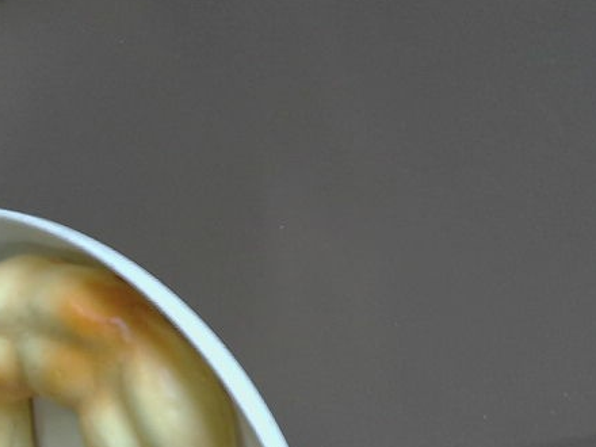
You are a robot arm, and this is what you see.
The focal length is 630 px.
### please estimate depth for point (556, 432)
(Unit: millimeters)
Approx. 330 mm

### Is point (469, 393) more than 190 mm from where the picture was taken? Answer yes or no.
Yes

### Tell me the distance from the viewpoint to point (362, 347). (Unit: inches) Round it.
Approx. 14 in

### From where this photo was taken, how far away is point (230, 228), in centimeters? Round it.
Approx. 38 cm

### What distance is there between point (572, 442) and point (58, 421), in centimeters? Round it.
Approx. 26 cm

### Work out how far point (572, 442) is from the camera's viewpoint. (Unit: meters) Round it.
Approx. 0.33 m

